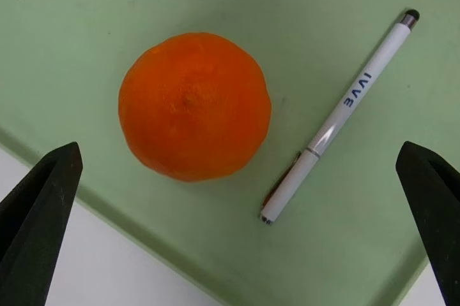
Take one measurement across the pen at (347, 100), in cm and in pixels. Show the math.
Actual size ≈ 13.8 cm
Edges: (262, 220), (413, 9)
Size in the image = √((413 - 262)² + (220 - 9)²) = 259 px
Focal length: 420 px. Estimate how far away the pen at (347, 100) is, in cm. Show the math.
Distance from the camera = focal length × actual size / size in the image = 420 × 13.8 / 259 = 22.4 cm
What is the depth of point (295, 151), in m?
0.235
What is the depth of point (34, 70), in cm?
26.5
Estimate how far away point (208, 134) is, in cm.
17.6
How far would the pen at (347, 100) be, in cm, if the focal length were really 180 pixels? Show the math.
Distance from the camera = focal length × actual size / size in the image = 180 × 13.8 / 259 = 9.6 cm
